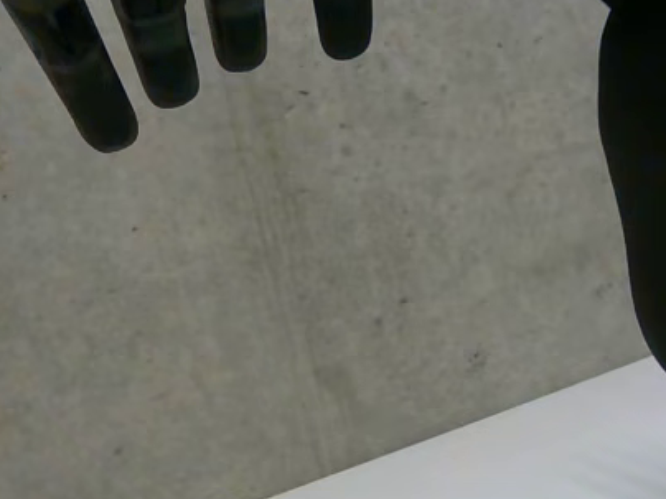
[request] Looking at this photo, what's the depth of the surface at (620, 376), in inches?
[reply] Approx. 31.8 in.
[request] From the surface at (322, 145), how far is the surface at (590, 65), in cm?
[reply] Approx. 39.3 cm.
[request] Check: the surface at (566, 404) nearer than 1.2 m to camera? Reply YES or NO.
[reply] YES.
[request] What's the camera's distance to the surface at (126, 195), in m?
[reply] Approx. 0.674 m.
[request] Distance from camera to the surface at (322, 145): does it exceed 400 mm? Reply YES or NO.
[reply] YES.
